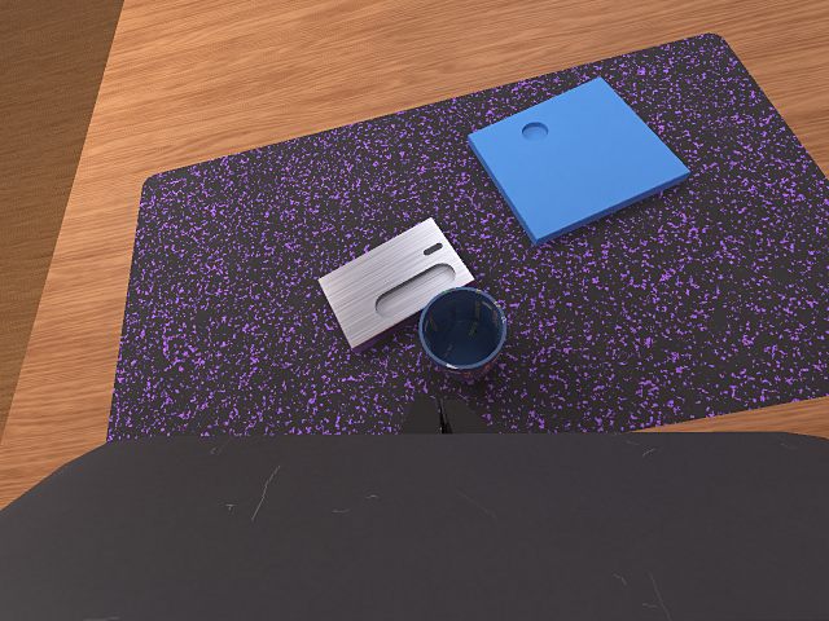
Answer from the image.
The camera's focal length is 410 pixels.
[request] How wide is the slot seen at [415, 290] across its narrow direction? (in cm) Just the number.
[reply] 2
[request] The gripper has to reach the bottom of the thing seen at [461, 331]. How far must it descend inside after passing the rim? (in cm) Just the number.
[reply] 4
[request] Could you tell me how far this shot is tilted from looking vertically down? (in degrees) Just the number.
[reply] 24
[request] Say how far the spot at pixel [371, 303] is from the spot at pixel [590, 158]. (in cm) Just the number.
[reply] 19
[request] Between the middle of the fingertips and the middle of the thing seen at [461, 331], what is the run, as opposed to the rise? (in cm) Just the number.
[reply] 6
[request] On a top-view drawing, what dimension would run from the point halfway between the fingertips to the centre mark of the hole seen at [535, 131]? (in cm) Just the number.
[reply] 24
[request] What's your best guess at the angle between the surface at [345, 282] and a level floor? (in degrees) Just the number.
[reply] 0
